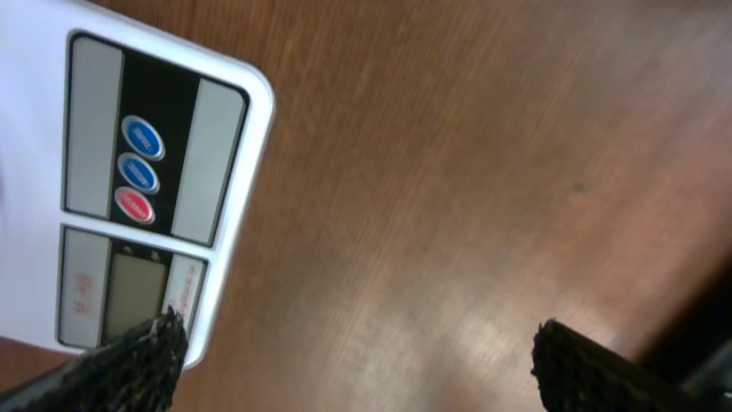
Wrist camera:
The distance from the gripper fingertips to the scale located at x=135, y=112 is what, in centimetres? Answer: Approx. 10.7 cm
